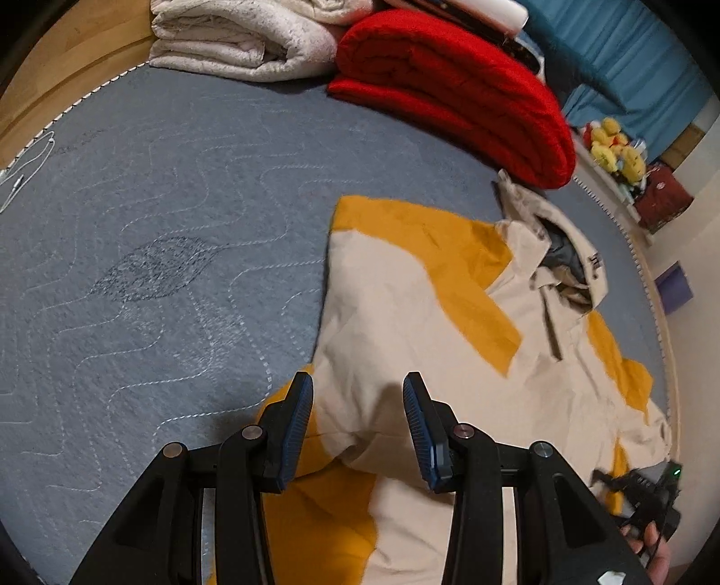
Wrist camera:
Query: From where the camera stands, is the spot at pixel column 260, row 248 or the spot at pixel column 252, row 415 closer?
Result: the spot at pixel column 252, row 415
Query: distance from camera to the spot at pixel column 494, row 104? [centimeters]
Result: approx. 37 centimetres
Query: Which has the larger depth value, the spot at pixel column 277, row 245 or the spot at pixel column 350, row 128?
Result: the spot at pixel column 350, row 128
Query: What's the spatial distance between the spot at pixel column 494, row 104 and the spot at pixel column 212, row 411? [centimeters]
Result: approx. 61 centimetres
Query: how far away is the spot at pixel column 271, row 439 from the camera in this shot
[centimeters]
Result: approx. 7 centimetres
Query: Distance from the spot at pixel column 271, row 439 to the spot at pixel column 252, row 415? [centimeters]
Result: approx. 13 centimetres
Query: Quick sanity check: the spot at pixel column 212, row 411 more than 30 centimetres out from the camera?
Result: no
